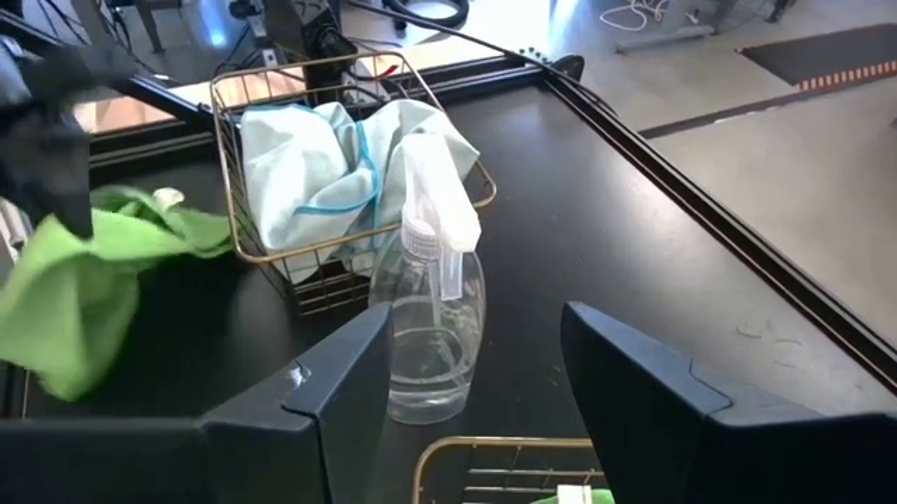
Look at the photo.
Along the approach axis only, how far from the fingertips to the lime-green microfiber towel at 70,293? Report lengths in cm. 20.0 centimetres
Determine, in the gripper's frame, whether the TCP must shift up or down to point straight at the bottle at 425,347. Down
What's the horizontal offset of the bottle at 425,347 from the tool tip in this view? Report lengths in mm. Left by 25 millimetres
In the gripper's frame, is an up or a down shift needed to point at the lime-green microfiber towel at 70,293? Down
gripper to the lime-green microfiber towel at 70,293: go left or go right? Left
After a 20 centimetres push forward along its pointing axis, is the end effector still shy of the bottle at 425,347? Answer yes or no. No
